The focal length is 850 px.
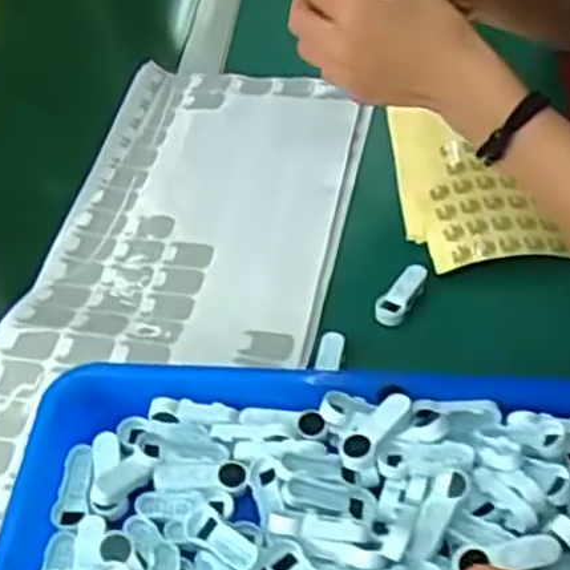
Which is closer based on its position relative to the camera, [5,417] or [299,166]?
[5,417]

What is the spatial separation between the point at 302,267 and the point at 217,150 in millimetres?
130

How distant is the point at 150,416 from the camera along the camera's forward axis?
47.6 cm

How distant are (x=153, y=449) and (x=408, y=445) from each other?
0.455 feet

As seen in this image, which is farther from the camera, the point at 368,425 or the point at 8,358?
the point at 8,358

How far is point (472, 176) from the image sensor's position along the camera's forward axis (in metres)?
0.61

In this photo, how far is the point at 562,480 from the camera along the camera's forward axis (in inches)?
16.68

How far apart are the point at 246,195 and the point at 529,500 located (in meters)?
0.32

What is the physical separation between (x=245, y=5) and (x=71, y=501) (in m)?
0.56

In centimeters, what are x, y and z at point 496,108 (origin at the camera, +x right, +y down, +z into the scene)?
(11.9, -9.9, 48.3)

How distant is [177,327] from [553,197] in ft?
0.80

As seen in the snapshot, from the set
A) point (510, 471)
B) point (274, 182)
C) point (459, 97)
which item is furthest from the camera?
point (274, 182)

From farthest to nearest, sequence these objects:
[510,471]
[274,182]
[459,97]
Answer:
[274,182] → [459,97] → [510,471]

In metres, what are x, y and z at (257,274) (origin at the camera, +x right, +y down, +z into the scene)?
(-0.019, -0.007, 0.589)

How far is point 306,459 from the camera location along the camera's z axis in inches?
17.64

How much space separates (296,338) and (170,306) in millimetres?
88

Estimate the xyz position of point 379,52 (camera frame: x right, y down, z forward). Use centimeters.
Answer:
(5.4, -13.1, 49.1)

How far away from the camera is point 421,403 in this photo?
468 millimetres

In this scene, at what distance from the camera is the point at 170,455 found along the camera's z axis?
0.45 m

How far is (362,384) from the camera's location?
475mm

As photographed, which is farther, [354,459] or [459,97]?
[459,97]

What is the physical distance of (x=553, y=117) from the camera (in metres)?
0.47

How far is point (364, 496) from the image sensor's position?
1.457 feet
